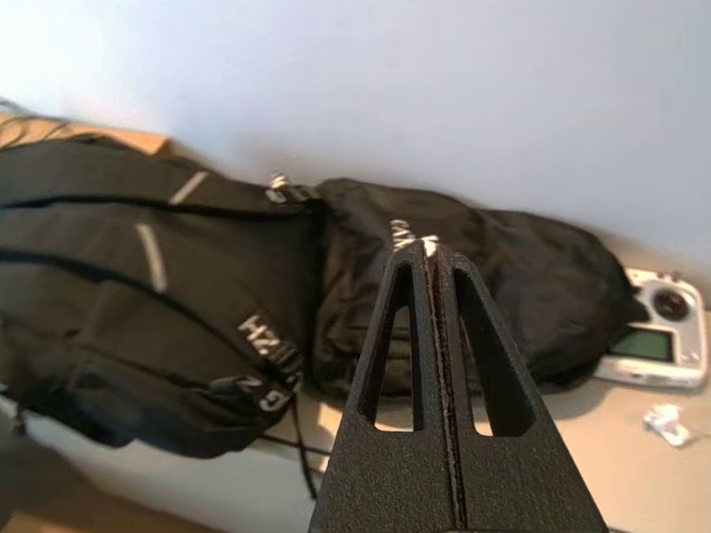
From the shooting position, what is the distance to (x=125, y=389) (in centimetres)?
52.3

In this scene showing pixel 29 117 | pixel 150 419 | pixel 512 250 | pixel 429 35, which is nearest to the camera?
pixel 150 419

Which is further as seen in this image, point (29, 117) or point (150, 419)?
point (29, 117)

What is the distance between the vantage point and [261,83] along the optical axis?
721 mm

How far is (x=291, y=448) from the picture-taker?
661 mm

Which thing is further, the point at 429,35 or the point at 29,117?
the point at 29,117

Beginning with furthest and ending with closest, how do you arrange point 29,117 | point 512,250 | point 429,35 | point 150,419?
1. point 29,117
2. point 512,250
3. point 429,35
4. point 150,419

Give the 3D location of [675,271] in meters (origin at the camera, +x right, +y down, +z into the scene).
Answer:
(0.424, 0.007, 0.725)

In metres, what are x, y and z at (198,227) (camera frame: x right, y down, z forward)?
(-0.168, -0.042, 0.617)

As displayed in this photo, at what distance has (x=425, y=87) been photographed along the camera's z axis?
0.651 metres

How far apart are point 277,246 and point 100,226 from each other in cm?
18.6

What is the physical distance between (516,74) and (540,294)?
24.5cm

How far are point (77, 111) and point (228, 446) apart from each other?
587 mm

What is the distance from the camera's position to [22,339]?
524mm

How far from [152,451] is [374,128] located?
1.814ft

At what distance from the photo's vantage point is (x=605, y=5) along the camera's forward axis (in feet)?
1.714

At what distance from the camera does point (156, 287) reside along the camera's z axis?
543mm

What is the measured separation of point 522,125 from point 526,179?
0.262ft

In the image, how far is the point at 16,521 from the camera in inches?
45.39

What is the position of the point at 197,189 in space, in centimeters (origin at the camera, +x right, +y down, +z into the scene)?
(-17.7, -8.6, 64.3)

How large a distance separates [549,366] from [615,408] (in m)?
0.116

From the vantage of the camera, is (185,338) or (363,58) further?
(363,58)

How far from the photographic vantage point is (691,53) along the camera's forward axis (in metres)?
0.526
